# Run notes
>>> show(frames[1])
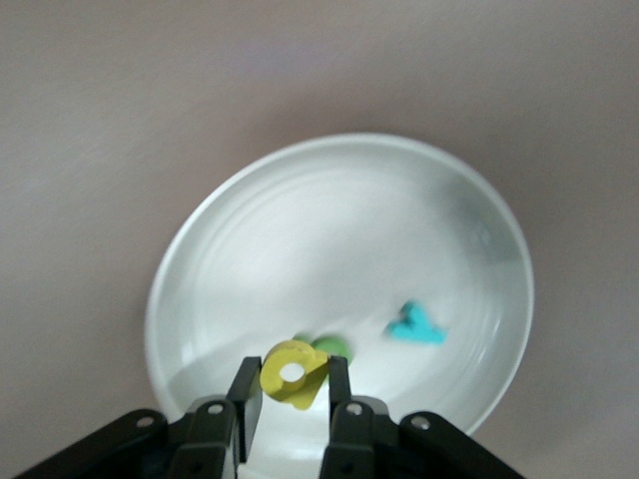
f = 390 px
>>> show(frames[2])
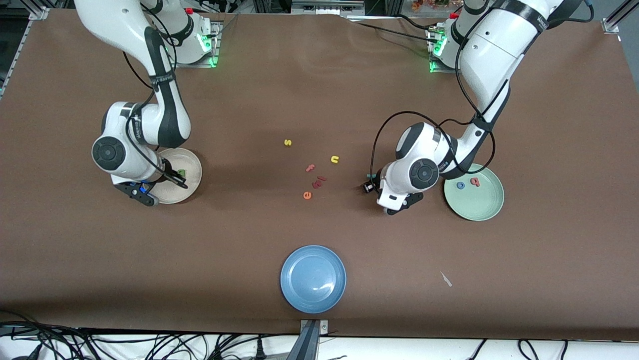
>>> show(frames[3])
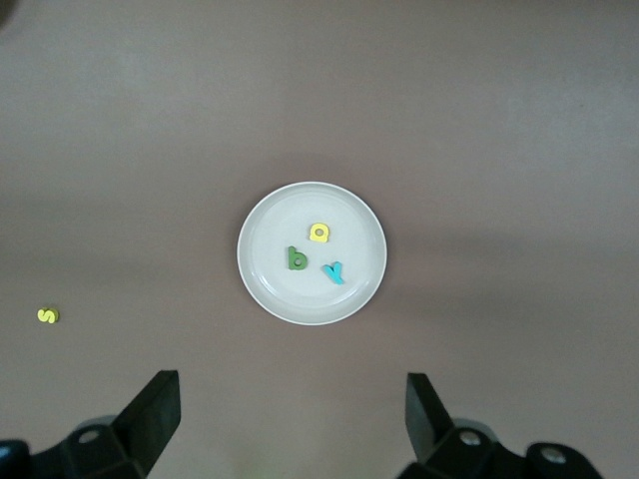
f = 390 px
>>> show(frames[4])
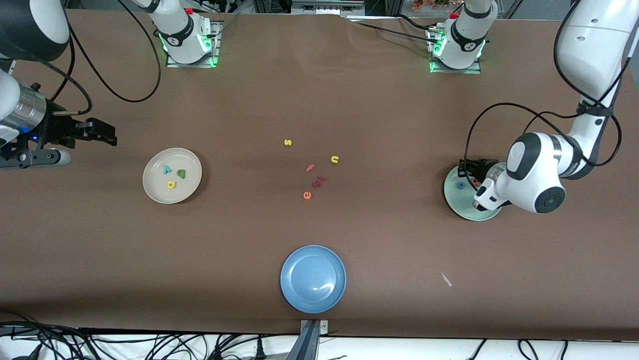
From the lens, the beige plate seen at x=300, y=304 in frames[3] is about 54.7 cm away.
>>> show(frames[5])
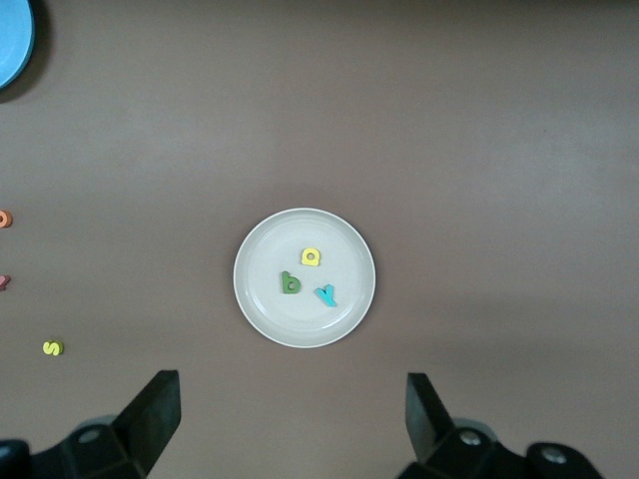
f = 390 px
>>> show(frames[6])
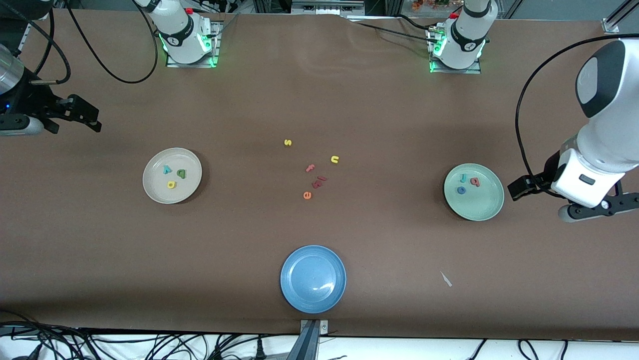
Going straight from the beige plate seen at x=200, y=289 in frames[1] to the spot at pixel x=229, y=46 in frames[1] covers 11.8 cm.
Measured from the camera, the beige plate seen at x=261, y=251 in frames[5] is 55.4 cm away.
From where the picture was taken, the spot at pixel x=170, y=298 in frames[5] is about 57.4 cm away.
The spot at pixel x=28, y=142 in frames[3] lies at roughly 50.8 cm from the camera.
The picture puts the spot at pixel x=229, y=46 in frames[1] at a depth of 17.8 cm.
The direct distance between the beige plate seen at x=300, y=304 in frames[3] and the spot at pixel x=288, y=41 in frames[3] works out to 34.5 cm.
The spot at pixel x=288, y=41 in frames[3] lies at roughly 47.5 cm from the camera.
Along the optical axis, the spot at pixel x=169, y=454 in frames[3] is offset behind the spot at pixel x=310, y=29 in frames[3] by 14.9 cm.
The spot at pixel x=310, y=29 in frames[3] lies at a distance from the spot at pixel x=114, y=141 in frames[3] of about 29.1 cm.
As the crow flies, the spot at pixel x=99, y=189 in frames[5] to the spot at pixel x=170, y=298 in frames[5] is 19.2 cm.
